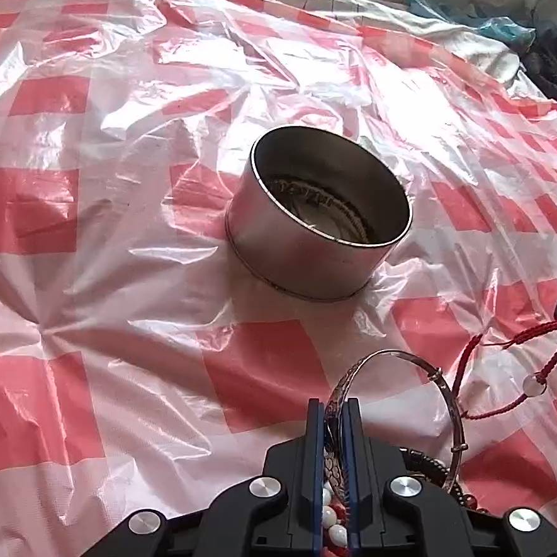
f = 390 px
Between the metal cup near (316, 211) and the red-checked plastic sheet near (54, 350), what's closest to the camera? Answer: The red-checked plastic sheet.
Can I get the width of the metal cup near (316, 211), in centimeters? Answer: About 8.2 cm.
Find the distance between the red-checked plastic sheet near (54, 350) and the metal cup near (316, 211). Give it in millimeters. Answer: About 178 mm.
